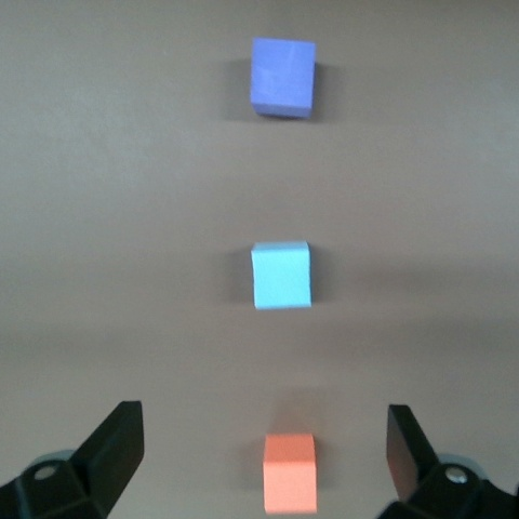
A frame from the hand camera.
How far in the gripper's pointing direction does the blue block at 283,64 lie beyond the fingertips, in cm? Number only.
26.4
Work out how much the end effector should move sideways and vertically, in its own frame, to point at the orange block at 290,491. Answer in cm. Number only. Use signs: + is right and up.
[0.6, -24.5]
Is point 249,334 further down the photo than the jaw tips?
No.
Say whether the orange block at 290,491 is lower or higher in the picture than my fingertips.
Lower.
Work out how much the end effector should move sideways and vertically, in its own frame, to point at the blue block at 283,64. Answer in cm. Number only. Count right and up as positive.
[0.1, 22.0]
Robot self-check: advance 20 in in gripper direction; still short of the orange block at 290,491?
No.
